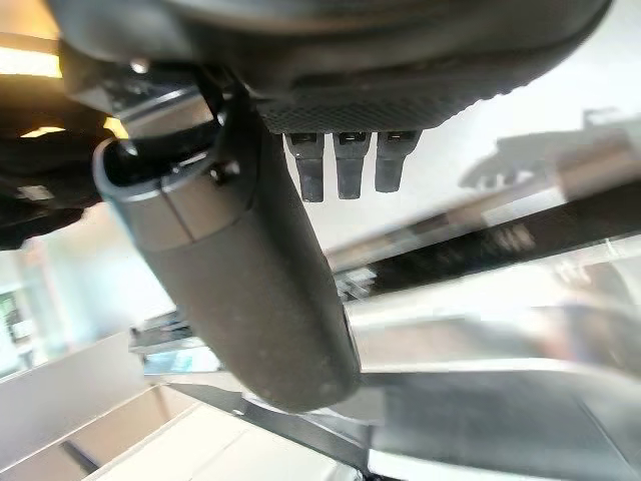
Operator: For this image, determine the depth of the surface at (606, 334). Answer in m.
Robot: about 0.165m
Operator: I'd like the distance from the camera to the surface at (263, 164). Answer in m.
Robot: about 0.069m
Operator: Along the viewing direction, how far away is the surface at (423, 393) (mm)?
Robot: about 201mm
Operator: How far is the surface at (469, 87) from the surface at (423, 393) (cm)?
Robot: about 19.3cm
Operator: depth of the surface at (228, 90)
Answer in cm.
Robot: about 6.1cm
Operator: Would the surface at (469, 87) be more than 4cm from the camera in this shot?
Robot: yes
